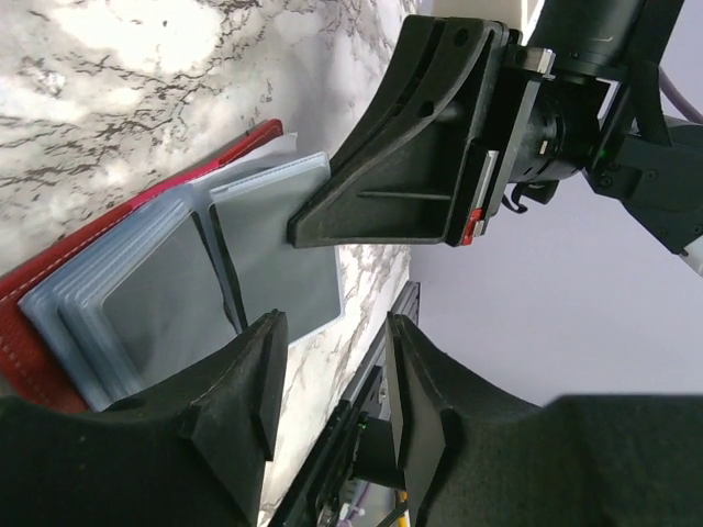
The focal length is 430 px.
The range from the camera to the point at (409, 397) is 9 centimetres.
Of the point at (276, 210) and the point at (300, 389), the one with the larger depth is the point at (300, 389).
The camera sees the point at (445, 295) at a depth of 68 centimetres.
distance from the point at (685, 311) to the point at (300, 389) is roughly 54 centimetres
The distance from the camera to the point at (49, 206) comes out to 12 centimetres.
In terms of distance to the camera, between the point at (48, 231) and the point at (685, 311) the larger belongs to the point at (685, 311).
